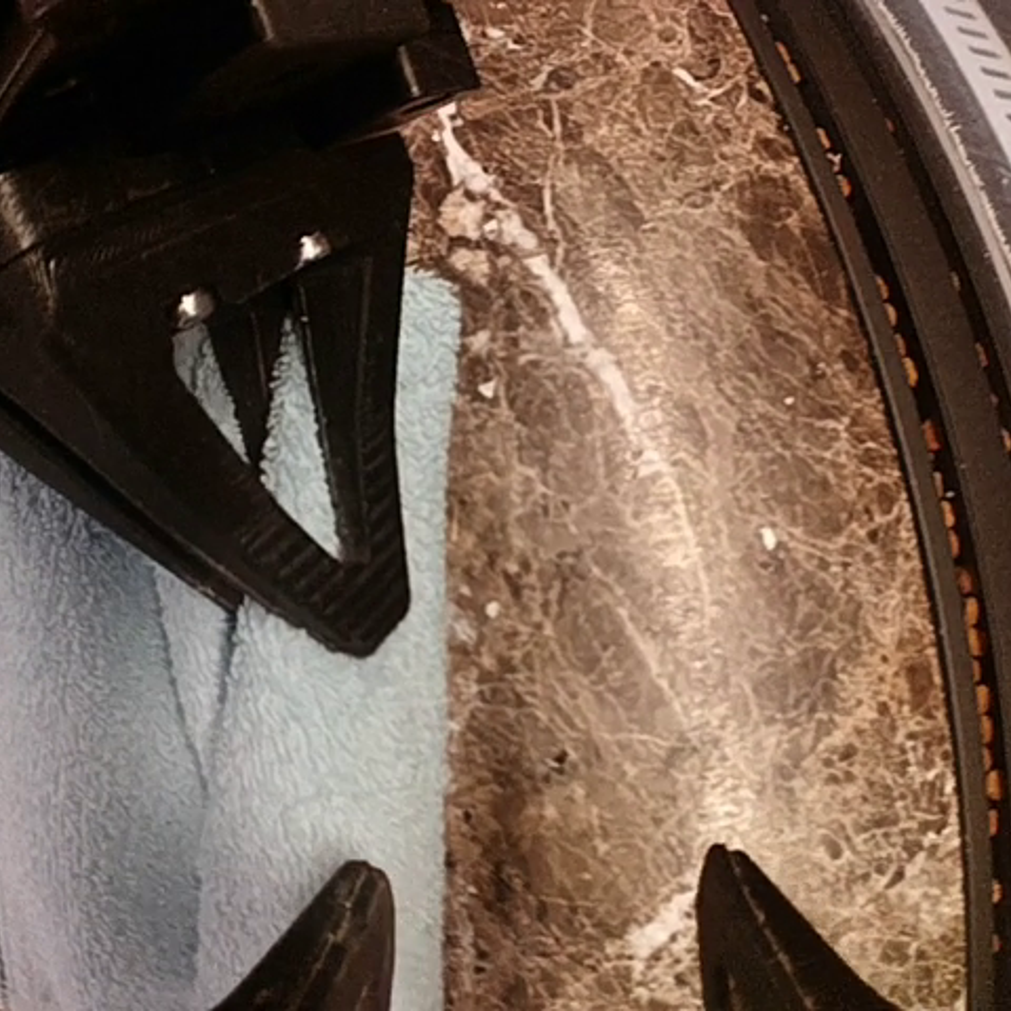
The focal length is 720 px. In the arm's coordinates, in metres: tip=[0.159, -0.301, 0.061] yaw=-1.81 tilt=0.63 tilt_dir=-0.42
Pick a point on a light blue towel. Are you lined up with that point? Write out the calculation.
Light blue towel: at (129, 769)
Where the gripper would land if it went straight down: (515, 817)
Gap right in the picture: about -0.077 m
Gap up in the picture: about 0.009 m
Picture right, in the arm's axes = (cos(yaw), sin(yaw)) = (cos(-1.81), sin(-1.81)) = (-0.237, -0.972)
Picture up, in the arm's axes = (-sin(yaw), cos(yaw)) = (0.972, -0.237)
Move = gap right * picture right + gap up * picture up = -0.077 * (-0.237, -0.972) + 0.009 * (0.972, -0.237) = (0.027, 0.073) m
Target = tip + move = (0.159, -0.301) + (0.027, 0.073) = (0.186, -0.228) m
Distance to move = sqrt(0.027^2 + 0.073^2) = 0.078 m
Lined up (within 0.02 m)? 0.078 >= 0.02, so no
